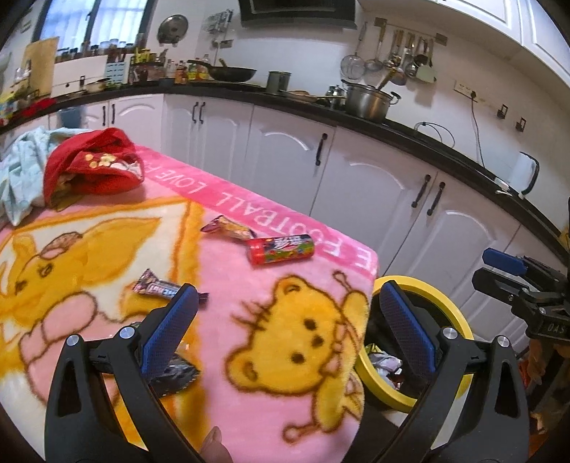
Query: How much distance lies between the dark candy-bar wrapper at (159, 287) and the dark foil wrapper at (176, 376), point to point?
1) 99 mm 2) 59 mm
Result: 1
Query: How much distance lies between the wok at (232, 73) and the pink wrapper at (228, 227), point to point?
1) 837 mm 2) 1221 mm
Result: 2
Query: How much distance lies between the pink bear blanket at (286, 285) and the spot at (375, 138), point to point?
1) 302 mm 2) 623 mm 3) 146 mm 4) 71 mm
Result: 2
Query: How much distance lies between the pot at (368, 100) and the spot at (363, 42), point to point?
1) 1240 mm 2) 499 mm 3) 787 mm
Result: 2
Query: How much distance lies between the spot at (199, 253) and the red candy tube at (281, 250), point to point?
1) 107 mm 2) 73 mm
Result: 1
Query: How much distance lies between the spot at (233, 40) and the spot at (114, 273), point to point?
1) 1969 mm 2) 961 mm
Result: 1
